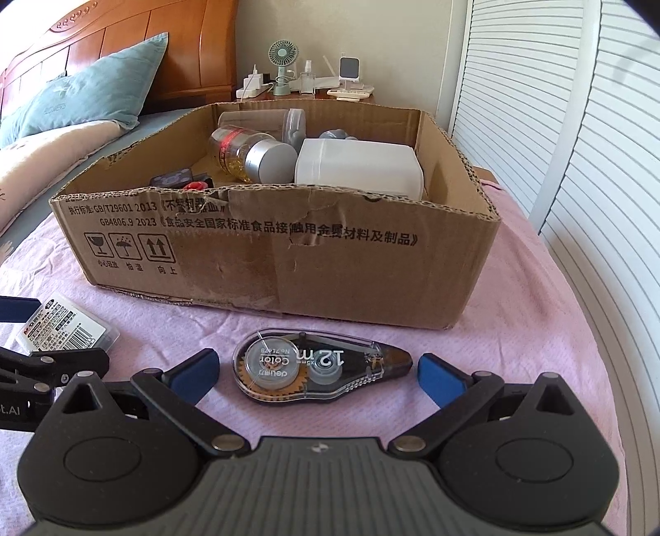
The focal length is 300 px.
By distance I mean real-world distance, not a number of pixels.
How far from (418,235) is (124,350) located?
0.169 m

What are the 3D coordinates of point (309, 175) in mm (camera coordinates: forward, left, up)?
(187, 6, 68)

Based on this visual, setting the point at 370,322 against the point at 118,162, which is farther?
the point at 118,162

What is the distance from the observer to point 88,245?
0.154 meters

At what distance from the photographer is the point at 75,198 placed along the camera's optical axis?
128 millimetres

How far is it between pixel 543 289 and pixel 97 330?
0.301 m

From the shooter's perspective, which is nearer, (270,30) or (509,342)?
(509,342)

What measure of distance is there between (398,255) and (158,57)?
1.193m

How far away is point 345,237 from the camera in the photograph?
0.414ft

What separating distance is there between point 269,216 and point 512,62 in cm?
85.9

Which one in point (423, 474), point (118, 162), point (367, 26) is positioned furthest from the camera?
point (367, 26)

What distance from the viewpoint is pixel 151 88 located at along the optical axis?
872 millimetres

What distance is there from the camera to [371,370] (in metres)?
0.139

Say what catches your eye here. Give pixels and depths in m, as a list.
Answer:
- cardboard box (289,256): 0.138 m
- capsule bottle (252,157): 0.221 m
- correction tape dispenser (318,367): 0.139 m
- white container (359,169): 0.186 m

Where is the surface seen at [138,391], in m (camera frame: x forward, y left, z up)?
(0.074, 0.052, -0.031)

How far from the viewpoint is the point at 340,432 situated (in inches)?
5.01

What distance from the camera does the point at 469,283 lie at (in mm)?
134

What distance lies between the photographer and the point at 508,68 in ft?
1.805
